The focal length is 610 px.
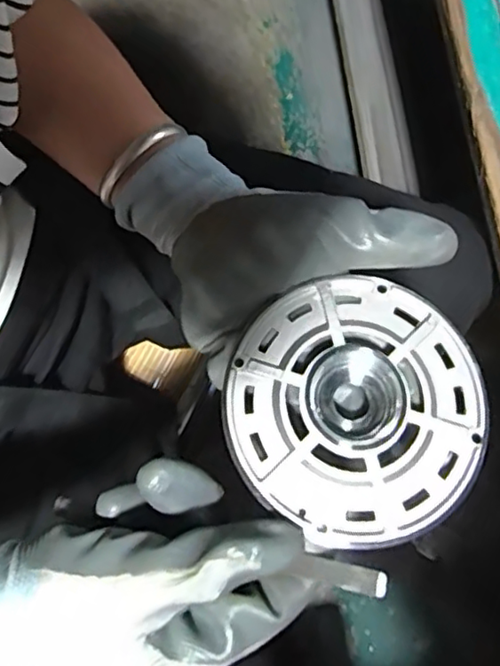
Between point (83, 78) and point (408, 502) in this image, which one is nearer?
point (408, 502)

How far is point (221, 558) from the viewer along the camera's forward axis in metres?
0.237

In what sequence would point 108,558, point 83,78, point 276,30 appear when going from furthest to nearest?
point 276,30
point 83,78
point 108,558

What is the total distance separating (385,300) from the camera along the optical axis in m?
0.283

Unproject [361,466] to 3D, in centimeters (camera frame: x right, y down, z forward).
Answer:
(4.6, 5.2, 26.4)

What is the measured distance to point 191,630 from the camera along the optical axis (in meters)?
0.252

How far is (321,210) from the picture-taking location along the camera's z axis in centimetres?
27.0

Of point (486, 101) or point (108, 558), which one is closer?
point (108, 558)

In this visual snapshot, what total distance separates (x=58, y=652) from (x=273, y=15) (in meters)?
1.141

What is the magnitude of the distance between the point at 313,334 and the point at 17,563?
0.148 m

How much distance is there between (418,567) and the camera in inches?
35.37

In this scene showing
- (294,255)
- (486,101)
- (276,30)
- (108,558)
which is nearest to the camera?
(108,558)

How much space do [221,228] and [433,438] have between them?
0.431ft

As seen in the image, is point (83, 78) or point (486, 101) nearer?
point (83, 78)

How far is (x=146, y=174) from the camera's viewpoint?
11.79 inches

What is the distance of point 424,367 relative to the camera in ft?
0.901

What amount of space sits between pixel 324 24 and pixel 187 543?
114.1cm

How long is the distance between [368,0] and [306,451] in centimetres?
89.0

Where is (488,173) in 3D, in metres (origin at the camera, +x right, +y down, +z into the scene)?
(0.169, -0.113, 0.415)

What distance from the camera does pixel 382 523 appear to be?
0.260 m

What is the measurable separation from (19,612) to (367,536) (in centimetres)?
13.4

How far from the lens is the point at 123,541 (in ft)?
0.796

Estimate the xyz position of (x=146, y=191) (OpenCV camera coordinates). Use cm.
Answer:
(-5.2, -7.2, 30.1)
